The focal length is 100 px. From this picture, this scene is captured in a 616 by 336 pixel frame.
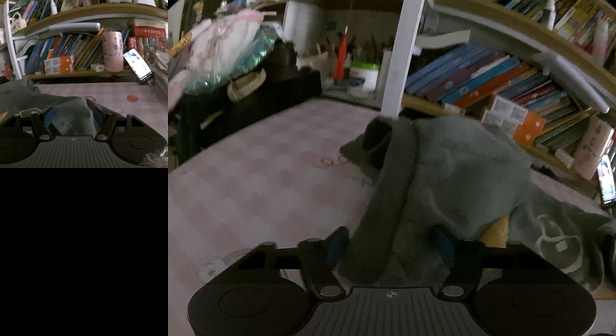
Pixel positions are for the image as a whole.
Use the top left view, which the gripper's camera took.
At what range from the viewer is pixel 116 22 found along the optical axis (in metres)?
0.439

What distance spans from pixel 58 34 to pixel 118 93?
1.314 feet

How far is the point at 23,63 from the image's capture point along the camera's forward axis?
0.544 meters

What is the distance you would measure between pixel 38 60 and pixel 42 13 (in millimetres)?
286

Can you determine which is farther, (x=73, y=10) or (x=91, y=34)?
(x=91, y=34)

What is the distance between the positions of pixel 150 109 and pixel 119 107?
89 mm

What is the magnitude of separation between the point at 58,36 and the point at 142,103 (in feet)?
1.548

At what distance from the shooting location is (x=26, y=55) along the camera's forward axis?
1.781ft

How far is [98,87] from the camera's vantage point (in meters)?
0.362

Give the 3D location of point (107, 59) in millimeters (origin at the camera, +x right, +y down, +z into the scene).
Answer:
(96, -98, 371)

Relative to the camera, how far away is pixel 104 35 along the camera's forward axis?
33.8cm

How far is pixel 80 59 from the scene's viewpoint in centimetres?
45.7

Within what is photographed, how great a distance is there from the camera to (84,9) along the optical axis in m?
0.305

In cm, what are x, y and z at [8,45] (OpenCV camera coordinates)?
(-45.2, -24.0, 41.7)

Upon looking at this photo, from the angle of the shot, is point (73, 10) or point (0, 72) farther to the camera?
point (0, 72)

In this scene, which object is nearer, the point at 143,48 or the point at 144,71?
the point at 144,71

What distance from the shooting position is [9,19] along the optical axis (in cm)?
35.3
